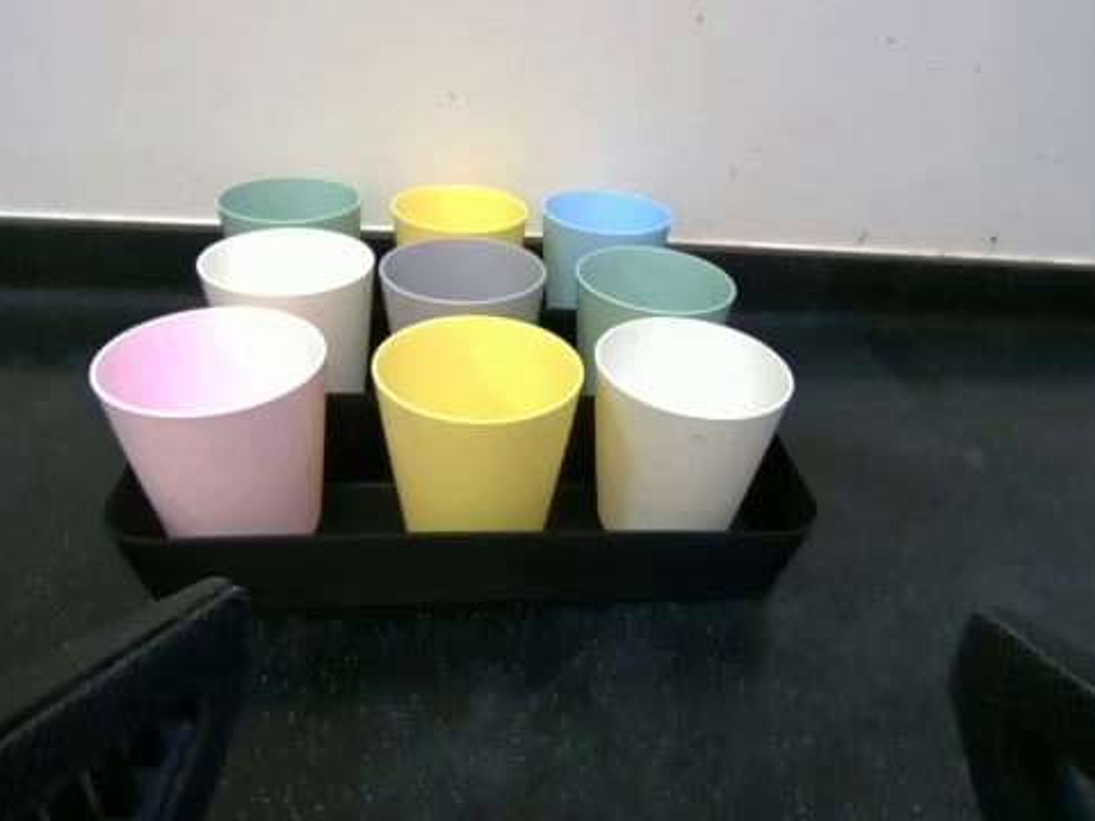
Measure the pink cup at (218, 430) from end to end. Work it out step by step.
Physical size ~ 8.8 cm
Edges: (216, 306), (221, 534)
Size in the image = sqrt((221 - 216)**2 + (534 - 306)**2) = 228 px
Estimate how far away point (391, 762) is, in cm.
23.1
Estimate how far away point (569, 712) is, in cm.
25.1
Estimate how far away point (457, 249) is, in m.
0.355
